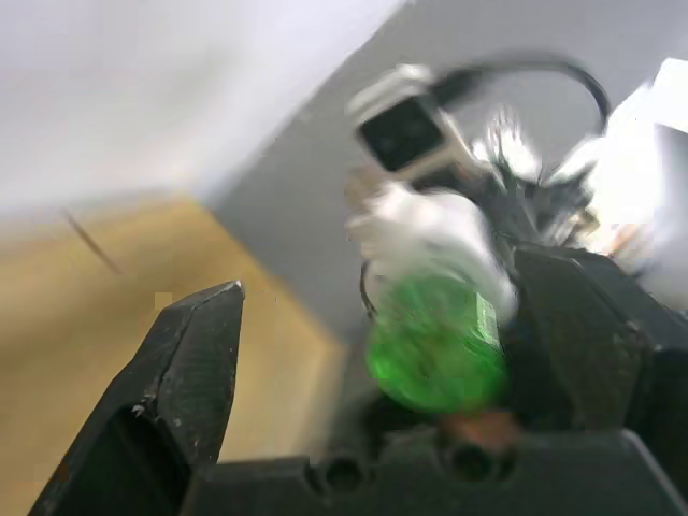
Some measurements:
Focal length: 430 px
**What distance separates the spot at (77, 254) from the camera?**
That's 326 mm.

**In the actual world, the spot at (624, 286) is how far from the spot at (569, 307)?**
Just about 10 mm.

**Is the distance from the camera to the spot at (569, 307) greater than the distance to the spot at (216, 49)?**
nope

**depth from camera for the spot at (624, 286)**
About 75 mm from the camera.

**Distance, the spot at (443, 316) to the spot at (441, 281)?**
I get 12 mm.

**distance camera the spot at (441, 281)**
Approximately 138 mm.

